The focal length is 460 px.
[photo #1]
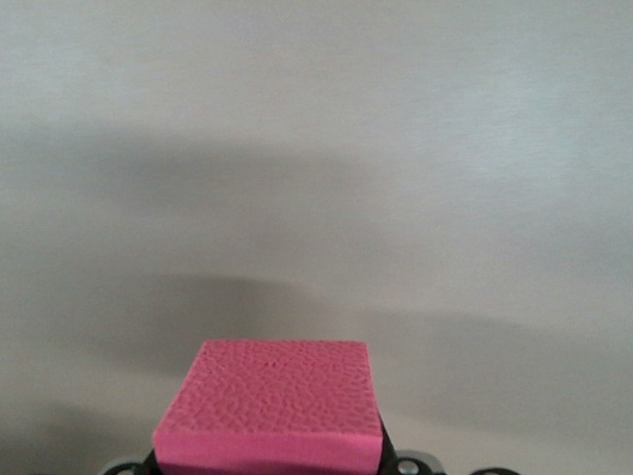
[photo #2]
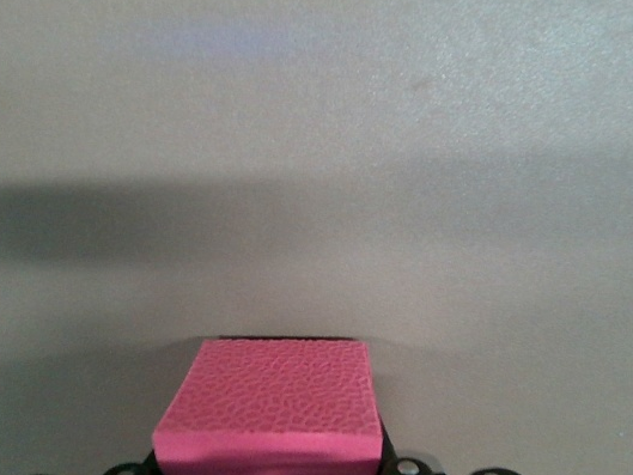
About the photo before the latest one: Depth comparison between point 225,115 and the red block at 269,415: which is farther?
Point 225,115
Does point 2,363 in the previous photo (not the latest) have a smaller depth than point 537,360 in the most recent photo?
Nope
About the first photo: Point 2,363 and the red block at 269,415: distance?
About 26.7 cm
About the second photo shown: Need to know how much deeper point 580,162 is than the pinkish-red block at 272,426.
About 5.2 cm
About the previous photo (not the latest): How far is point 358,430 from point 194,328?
About 19.1 cm
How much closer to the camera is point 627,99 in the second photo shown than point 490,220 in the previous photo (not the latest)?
10.0 cm
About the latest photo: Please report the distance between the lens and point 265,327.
About 17.5 cm
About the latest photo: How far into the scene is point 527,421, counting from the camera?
About 18.2 cm
